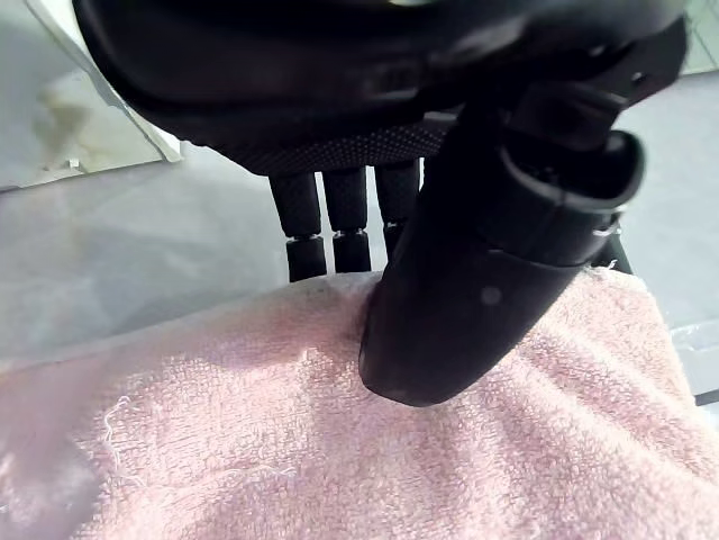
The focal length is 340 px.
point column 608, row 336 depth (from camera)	125 millimeters.
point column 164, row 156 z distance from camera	233 millimeters.
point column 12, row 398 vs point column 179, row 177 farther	Point column 179, row 177.
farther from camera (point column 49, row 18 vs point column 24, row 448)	Point column 49, row 18.
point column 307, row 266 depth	139 millimeters.
